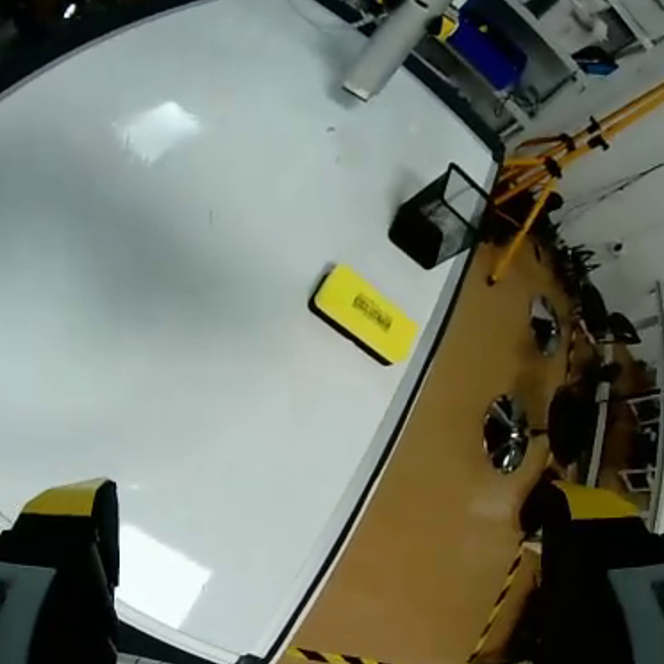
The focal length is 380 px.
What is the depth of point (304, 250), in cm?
37.7
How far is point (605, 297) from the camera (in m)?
2.571
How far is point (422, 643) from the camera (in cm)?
110.3
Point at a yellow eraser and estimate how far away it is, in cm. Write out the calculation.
Pixel: (347, 300)
Edge pixels: (322, 282), (410, 348)
Size in the image = sqrt((410 - 322)**2 + (348 - 282)**2) = 110 px
Real size ~ 11.2 cm
Distance from the camera = focal length * real size / size in the image = 380 * 11.2 / 110 = 38.7 cm
